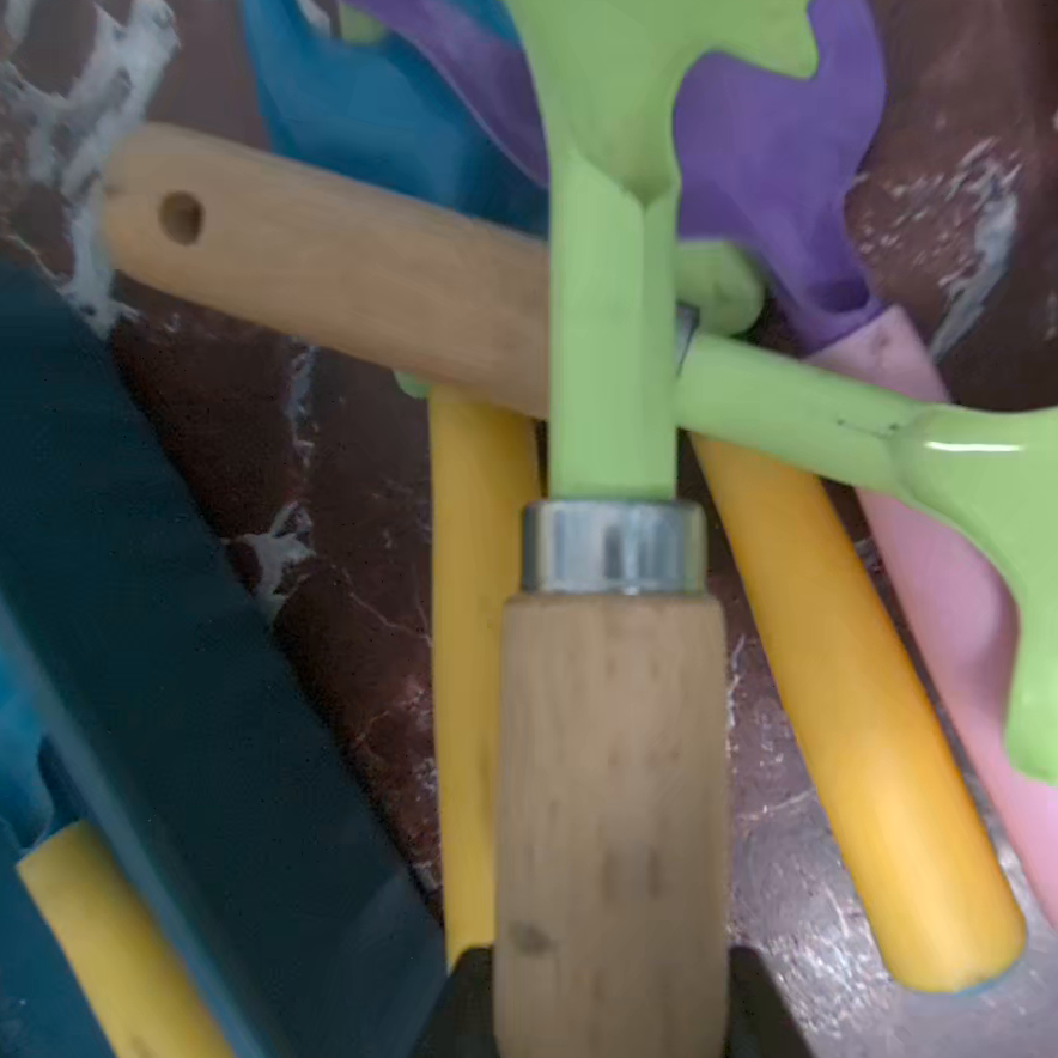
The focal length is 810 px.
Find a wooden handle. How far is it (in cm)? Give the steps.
Pixel: (610, 794)
Edges: (499, 920), (725, 920)
Size in pixels = 725 - 499 = 226 px
Actual size: about 2.1 cm
Distance from the camera = focal length * actual size / size in pixels = 810 * 2.1 / 226 = 7.5 cm
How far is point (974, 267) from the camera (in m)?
0.141
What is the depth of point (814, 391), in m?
0.109
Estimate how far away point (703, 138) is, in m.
0.121
